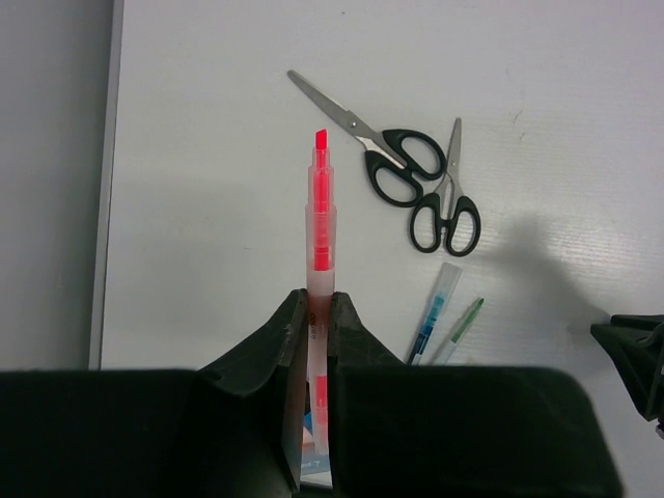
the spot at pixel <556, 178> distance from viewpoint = 33.9 centimetres
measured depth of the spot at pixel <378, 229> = 35.0 centimetres
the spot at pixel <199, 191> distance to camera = 35.9 centimetres
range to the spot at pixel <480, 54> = 33.7 centimetres
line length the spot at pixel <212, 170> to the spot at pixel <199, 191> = 2.1 centimetres
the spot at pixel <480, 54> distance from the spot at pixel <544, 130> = 8.3 centimetres
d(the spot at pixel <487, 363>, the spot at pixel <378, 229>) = 15.0 centimetres
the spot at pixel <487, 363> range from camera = 35.1 centimetres
